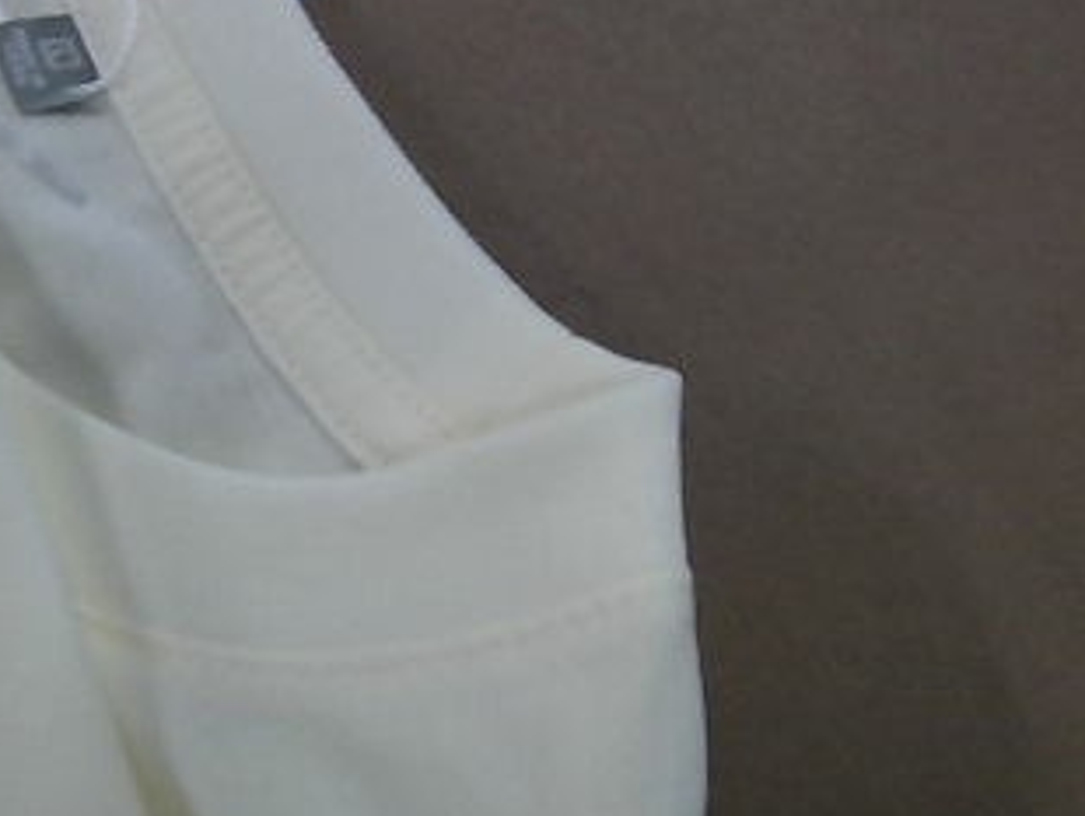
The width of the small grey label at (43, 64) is 12 mm.
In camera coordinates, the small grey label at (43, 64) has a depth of 228 mm.
